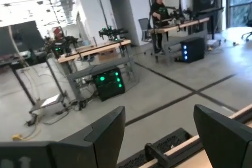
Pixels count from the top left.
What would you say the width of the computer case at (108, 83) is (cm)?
I'd say 45.8cm.
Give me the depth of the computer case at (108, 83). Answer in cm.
Roughly 260.2cm.
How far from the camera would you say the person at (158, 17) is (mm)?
I'd estimate 3383mm.
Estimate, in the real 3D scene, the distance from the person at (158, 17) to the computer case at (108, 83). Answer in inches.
~76.2in
